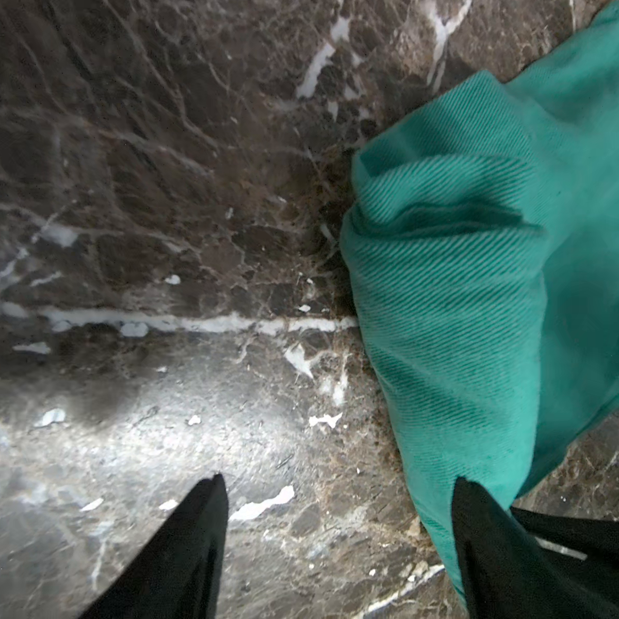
[request] In the picture from the camera on the wrist, what's the up/down difference between the fabric located at (526, 261) and the gripper's direction line in inches?
[reply] 1.8 in up
[request] what is distance of the fabric located at (526, 261) to the camera
(in inches)
[reply] 4.7 in
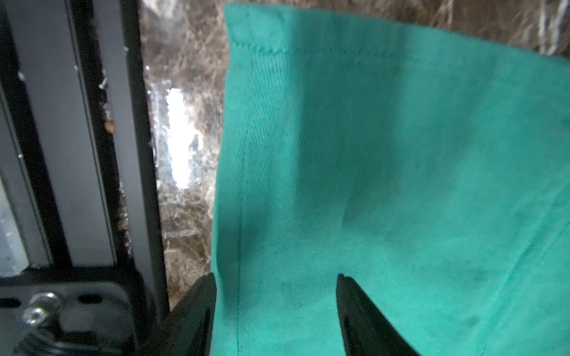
[request] In the picture from the camera on the wrist, what's the up/down difference between the cloth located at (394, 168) and the gripper's direction line in inches?
[reply] 1.6 in up
[request] what is distance of the cloth to the camera
(in inches)
[reply] 4.3 in
